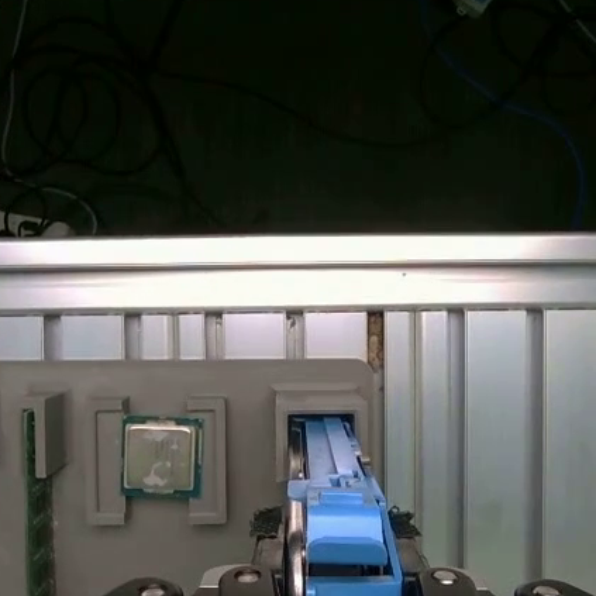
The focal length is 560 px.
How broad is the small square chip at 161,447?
0.035m
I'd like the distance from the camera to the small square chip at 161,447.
0.254m
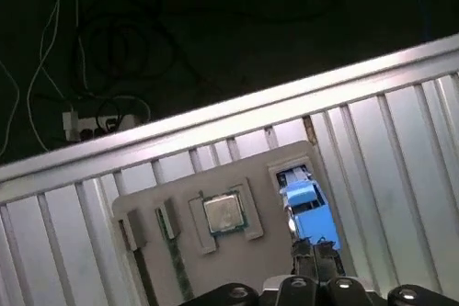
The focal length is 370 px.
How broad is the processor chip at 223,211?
0.033m
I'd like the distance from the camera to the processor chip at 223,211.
0.344m
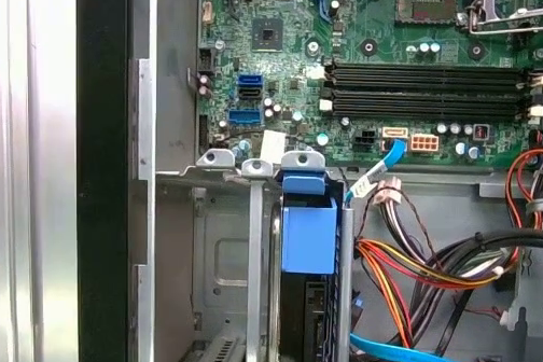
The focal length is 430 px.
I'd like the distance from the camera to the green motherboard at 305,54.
0.298m
